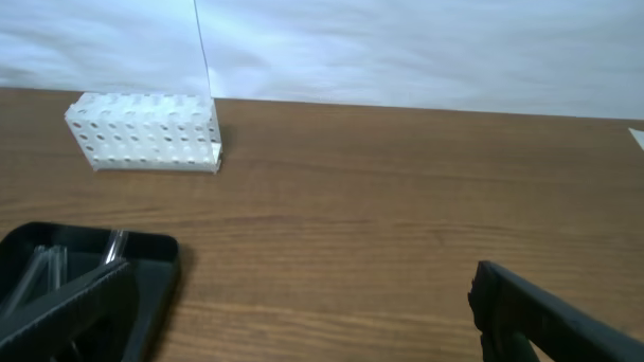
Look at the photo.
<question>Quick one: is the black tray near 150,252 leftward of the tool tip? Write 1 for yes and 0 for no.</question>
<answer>1</answer>
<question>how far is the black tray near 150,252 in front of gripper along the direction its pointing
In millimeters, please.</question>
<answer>188 mm or so.</answer>
